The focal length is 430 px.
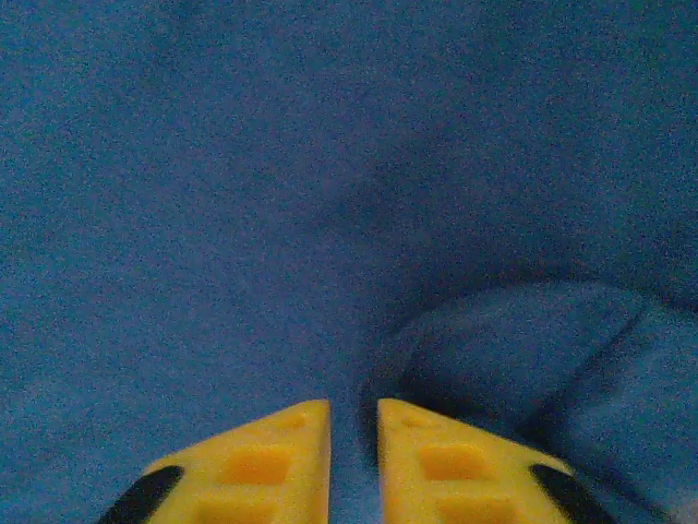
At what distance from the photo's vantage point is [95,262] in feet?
0.474

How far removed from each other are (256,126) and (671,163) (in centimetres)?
10.9

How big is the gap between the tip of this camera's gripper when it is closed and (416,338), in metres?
0.034

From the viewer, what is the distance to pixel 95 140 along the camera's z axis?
5.19 inches

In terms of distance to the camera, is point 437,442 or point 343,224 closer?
point 437,442

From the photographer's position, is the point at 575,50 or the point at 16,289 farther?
the point at 16,289

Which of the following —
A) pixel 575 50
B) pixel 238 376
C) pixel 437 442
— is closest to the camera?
pixel 437 442

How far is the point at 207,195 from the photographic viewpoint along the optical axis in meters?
0.130

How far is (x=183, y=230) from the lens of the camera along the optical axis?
0.134 m

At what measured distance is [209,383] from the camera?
15.2cm

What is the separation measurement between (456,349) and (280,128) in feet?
0.260

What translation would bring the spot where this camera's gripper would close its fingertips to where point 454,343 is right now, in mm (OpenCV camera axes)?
(27, -12, 24)

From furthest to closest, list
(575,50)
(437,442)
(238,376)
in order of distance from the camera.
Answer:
(238,376)
(575,50)
(437,442)

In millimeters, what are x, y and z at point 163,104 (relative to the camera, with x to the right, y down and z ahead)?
(-56, -45, 123)

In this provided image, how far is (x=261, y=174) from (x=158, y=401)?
96 mm

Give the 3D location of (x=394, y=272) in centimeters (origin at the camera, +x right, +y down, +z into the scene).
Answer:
(1.2, 0.4, 12.7)

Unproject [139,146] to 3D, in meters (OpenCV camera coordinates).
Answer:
(-0.065, -0.034, 0.129)

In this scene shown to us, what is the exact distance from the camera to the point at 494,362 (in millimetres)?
116

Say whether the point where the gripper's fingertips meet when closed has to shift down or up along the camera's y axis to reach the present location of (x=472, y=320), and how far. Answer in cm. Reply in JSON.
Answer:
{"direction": "up", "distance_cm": 1.9}

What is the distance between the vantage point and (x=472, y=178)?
4.58 inches

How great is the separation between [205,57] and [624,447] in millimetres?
153

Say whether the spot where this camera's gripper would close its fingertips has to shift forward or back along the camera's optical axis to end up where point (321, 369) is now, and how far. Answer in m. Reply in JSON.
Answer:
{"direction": "forward", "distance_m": 0.048}

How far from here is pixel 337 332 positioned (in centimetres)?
13.6

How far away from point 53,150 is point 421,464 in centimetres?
14.5

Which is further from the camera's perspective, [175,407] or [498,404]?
[175,407]

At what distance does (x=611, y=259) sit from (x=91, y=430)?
0.197 meters

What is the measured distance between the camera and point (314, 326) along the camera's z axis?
0.137 metres
